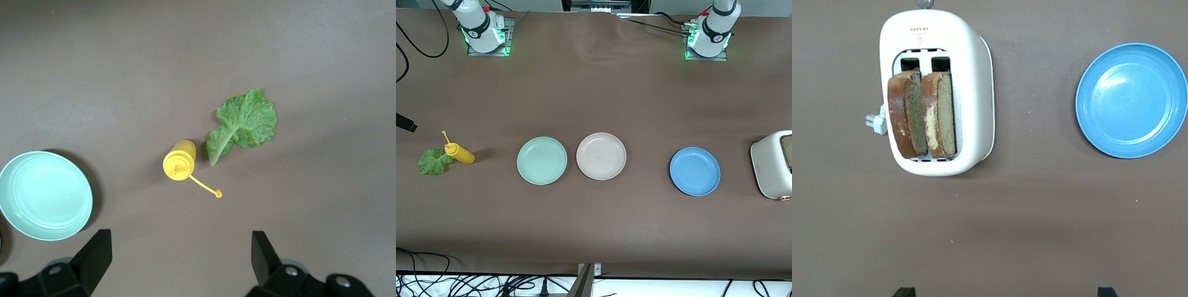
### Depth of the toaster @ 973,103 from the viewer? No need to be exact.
42 cm

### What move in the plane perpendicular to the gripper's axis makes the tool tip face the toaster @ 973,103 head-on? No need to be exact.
left: 6 cm and up: 14 cm

